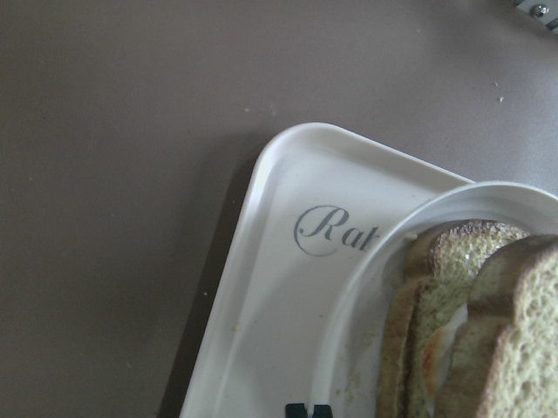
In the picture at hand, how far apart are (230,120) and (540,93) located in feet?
0.688

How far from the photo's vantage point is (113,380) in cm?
16.5

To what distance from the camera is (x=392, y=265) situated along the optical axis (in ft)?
0.576

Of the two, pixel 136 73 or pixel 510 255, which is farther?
pixel 136 73

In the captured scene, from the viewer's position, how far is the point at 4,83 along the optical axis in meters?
0.168

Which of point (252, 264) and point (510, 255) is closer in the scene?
point (510, 255)

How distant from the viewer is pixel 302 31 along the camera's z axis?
0.216 m

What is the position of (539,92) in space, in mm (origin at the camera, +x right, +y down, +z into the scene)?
(170, -78, 265)

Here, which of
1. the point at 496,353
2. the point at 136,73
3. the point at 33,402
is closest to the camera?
the point at 496,353

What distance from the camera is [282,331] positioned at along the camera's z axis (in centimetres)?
18.8

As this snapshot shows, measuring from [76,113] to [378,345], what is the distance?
0.163m

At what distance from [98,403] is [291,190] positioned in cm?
12.3

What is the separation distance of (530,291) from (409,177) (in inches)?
3.77

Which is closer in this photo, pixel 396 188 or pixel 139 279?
pixel 139 279

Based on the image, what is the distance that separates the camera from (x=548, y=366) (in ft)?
0.448

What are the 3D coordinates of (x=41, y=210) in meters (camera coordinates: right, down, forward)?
(-0.097, 0.000, 0.166)

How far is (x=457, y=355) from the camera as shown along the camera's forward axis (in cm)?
14.1

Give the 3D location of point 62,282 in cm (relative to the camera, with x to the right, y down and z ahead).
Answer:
(-8.8, 2.9, 16.4)

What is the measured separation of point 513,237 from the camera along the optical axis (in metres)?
0.180

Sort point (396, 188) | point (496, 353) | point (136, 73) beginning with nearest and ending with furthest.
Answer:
point (496, 353)
point (136, 73)
point (396, 188)

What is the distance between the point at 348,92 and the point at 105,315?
16.2 centimetres

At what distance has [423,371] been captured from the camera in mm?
151

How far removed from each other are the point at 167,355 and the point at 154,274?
3.5cm
